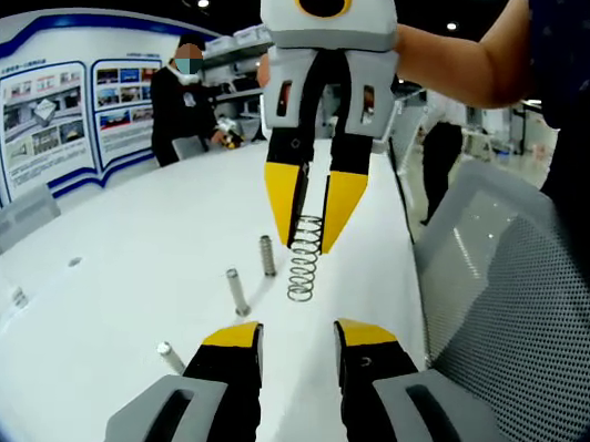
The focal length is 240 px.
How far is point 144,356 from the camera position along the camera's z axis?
7.08 inches

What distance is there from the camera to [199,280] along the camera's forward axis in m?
0.299

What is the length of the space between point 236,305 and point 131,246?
0.304 metres

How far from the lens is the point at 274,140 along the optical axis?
130 millimetres

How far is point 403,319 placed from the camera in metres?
0.220

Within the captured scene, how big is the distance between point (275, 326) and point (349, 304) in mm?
87

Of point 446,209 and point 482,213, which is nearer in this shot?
point 482,213

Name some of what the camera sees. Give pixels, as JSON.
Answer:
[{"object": "spring", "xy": [305, 267]}]

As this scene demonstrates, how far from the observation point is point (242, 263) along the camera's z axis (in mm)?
336

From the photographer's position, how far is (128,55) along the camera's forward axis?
1.537m

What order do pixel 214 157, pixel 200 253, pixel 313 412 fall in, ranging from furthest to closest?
1. pixel 214 157
2. pixel 200 253
3. pixel 313 412

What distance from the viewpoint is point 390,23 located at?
8.6 cm

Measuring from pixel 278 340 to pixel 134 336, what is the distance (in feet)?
0.555

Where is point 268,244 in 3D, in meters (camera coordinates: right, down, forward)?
(-0.031, 0.028, 0.282)

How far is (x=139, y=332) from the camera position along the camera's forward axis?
0.206 metres

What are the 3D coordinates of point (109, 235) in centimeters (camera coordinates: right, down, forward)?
(-43.9, 3.8, 43.1)

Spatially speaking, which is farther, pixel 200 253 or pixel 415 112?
pixel 415 112

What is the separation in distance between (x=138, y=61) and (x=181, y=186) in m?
2.284
